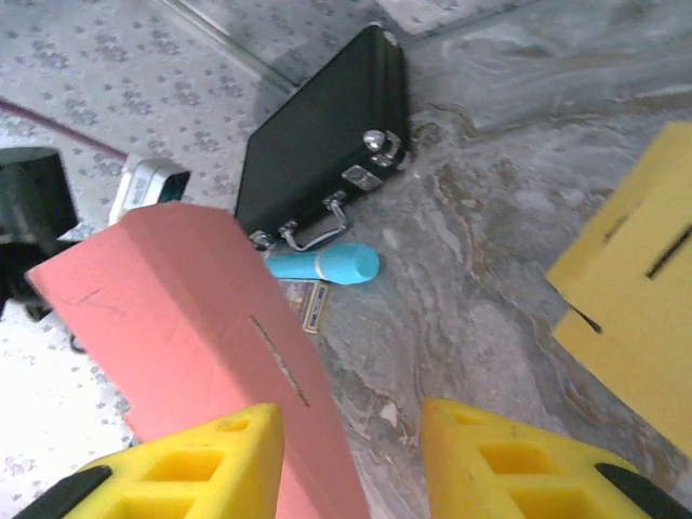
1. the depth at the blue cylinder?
18.0 in
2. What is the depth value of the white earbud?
Not in frame
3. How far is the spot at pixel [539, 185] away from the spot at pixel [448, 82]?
7.7 in
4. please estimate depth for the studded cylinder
Not visible
